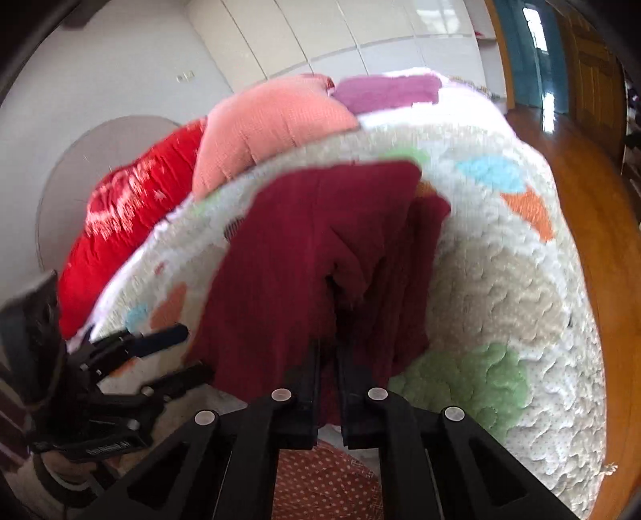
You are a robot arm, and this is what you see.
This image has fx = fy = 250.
- What depth does the camera see the surface at (495, 119) at? Answer in centimetres.
- about 39.1 centimeters
- Am I right that the surface at (223, 361) is closer to the camera than the surface at (141, 323), or not? Reply YES or NO.
- YES
- What's the distance between the surface at (288, 472) and the surface at (141, 323)? Answer in centimetres.
- about 34.4 centimeters
